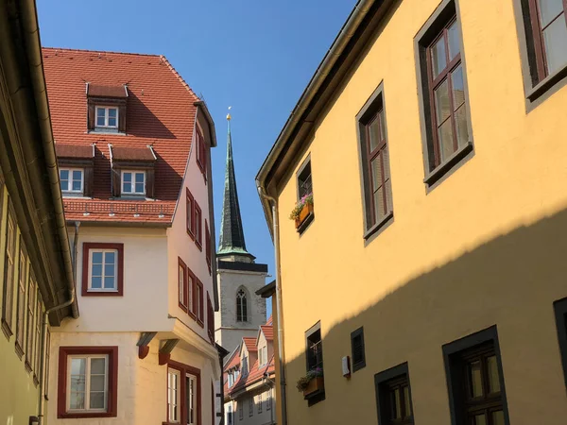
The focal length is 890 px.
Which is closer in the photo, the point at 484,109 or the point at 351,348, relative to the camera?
the point at 484,109

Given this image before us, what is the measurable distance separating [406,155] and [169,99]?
21.2 meters

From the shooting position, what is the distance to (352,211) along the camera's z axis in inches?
480

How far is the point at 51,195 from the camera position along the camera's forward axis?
12367 mm

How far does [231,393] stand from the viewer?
5191 centimetres

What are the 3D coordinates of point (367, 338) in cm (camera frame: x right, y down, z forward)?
(107, 161, 1134)

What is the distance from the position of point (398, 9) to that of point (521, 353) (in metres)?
4.79

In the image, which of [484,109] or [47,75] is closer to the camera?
[484,109]

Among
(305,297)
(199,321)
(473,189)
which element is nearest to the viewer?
(473,189)

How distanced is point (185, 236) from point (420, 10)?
18.5 metres

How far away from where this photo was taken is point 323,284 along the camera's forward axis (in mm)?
13609

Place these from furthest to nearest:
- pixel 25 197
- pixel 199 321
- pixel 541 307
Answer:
pixel 199 321 → pixel 25 197 → pixel 541 307

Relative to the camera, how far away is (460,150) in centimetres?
851

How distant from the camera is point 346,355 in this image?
1229 cm

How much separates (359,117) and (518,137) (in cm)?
458

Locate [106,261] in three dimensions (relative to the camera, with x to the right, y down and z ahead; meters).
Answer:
(-4.99, 1.37, 25.06)

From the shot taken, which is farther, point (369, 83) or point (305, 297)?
point (305, 297)

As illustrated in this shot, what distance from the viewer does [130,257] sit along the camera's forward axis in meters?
25.1

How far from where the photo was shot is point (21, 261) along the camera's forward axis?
13.1m

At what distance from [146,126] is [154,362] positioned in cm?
812

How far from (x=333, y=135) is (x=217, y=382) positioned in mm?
25684

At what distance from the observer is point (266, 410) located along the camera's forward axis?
152 ft

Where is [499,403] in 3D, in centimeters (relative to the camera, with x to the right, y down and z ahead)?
(193, 171, 796)
